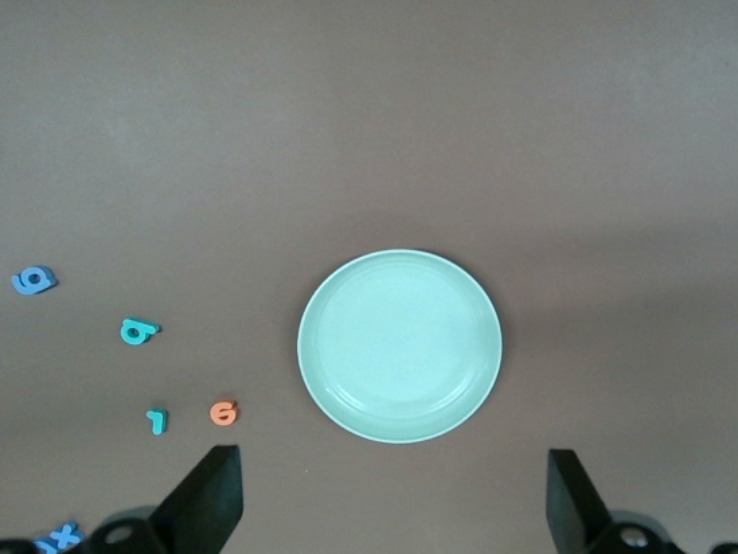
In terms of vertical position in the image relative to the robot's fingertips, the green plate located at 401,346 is further up.
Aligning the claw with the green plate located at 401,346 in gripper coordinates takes 18 mm left and 58 mm down.
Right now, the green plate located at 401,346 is 365 mm from the gripper tips.
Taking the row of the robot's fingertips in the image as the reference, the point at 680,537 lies below it.
